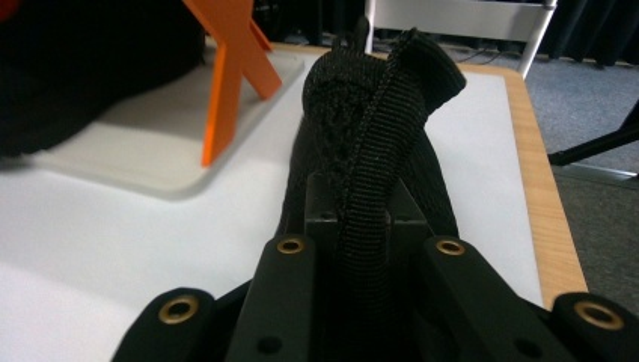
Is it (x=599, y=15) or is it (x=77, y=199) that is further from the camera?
(x=599, y=15)

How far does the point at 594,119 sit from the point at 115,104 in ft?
5.840

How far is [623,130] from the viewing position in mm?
1019

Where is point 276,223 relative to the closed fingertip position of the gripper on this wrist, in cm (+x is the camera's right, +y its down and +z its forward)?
(-3.8, 2.3, 11.2)

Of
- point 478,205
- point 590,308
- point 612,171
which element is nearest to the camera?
point 590,308

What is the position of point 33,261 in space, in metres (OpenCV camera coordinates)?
(-0.178, 0.051, 0.204)

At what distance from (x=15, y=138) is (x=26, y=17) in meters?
0.096

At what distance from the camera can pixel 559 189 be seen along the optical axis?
43.27 inches

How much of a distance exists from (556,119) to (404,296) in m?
1.700

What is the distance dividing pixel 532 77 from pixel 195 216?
200.5cm

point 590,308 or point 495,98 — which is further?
point 495,98

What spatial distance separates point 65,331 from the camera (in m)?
0.171

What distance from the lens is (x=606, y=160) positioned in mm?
1192

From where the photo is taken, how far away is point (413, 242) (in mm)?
81

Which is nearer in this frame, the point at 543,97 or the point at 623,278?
the point at 623,278

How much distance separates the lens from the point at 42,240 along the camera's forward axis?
8.51 inches

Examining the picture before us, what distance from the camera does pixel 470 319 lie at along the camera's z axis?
0.175 ft

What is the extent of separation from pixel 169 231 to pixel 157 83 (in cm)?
20.6

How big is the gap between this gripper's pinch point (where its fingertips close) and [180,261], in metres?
0.138

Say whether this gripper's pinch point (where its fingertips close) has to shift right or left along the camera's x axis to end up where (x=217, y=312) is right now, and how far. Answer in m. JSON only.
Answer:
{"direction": "left", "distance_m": 0.028}

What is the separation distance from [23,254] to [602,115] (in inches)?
75.69

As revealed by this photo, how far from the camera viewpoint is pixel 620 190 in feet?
3.589

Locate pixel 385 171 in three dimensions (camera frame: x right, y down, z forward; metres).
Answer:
(0.017, -0.002, 0.084)

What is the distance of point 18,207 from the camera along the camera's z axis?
0.239 m

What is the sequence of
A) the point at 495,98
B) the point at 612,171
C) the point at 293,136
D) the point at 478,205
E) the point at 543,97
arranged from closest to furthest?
the point at 478,205 → the point at 293,136 → the point at 495,98 → the point at 612,171 → the point at 543,97

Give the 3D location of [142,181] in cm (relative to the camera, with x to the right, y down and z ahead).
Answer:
(-13.2, 0.1, 24.4)

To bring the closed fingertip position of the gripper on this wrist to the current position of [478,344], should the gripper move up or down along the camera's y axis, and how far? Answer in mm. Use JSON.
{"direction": "down", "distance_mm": 18}
